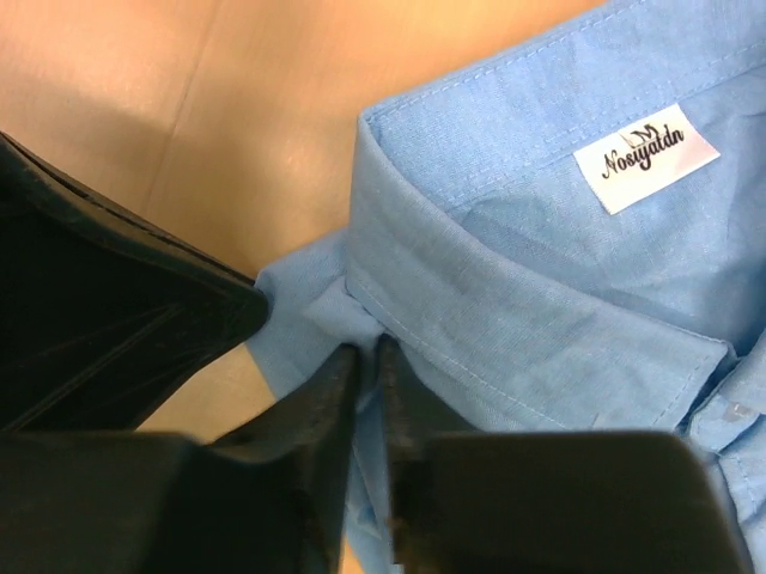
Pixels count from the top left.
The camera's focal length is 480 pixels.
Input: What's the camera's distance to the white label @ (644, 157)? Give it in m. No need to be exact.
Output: Around 0.13 metres.
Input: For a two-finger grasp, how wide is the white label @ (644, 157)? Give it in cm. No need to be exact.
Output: The white label @ (644, 157): about 2 centimetres.
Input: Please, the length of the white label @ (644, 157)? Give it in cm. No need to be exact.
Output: It comes to about 3 centimetres.
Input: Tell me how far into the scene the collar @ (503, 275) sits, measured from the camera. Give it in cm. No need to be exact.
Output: The camera is 12 centimetres from the collar @ (503, 275).
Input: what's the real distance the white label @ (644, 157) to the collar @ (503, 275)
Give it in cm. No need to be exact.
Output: Just about 5 centimetres.
